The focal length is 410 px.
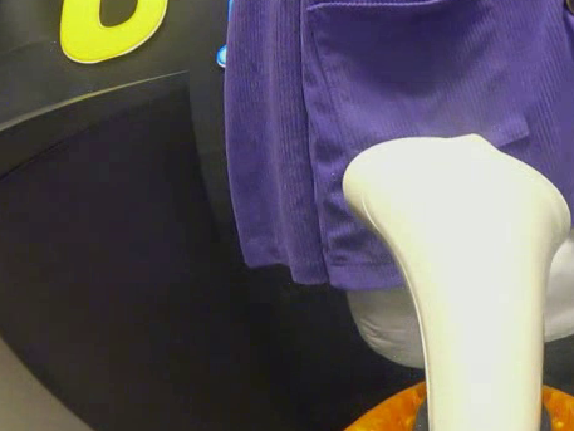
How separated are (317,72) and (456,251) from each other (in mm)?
183

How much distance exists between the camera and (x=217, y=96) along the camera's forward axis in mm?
783

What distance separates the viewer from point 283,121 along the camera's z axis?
0.897 ft

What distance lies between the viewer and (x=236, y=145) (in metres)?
0.319

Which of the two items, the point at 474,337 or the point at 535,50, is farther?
the point at 535,50

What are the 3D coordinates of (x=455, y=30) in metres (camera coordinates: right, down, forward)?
(0.098, -0.141, 0.230)

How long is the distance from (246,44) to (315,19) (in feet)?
0.208

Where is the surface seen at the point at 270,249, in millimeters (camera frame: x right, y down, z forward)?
(-15, 32, 357)

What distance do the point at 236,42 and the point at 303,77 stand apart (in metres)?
0.075

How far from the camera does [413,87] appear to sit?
0.804 feet

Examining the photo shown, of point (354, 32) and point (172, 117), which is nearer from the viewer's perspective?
point (354, 32)

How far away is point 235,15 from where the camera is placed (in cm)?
28.0

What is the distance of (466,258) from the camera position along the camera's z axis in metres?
0.113

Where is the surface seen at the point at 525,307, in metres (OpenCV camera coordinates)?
(0.068, 0.032, 0.103)

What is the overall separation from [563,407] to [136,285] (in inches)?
15.88

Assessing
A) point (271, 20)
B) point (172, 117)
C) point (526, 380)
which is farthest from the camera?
point (172, 117)

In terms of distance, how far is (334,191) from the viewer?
26.4 centimetres

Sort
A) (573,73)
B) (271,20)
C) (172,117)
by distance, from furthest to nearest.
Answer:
1. (172,117)
2. (271,20)
3. (573,73)

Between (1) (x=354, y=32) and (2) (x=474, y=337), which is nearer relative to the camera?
(2) (x=474, y=337)

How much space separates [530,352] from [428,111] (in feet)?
0.646

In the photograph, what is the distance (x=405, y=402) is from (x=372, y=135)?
0.609ft

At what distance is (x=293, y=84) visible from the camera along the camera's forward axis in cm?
26.4

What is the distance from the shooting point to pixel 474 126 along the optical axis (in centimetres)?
24.5
